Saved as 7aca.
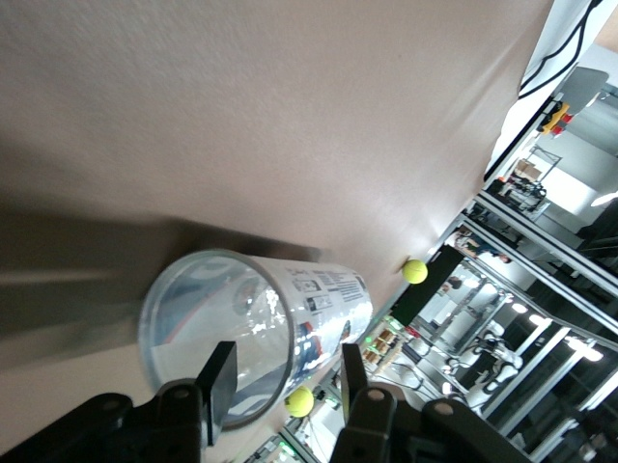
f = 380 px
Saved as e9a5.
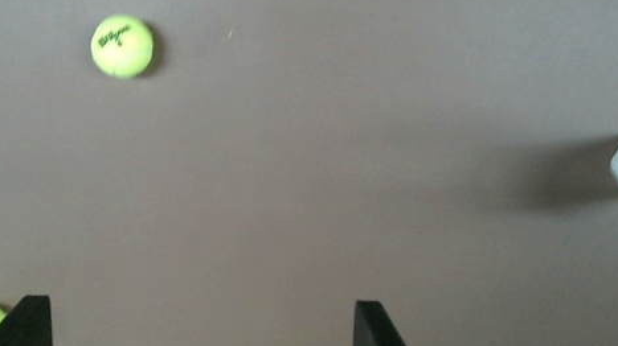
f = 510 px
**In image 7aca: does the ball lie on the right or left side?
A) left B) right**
B

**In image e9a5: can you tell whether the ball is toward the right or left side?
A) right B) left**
B

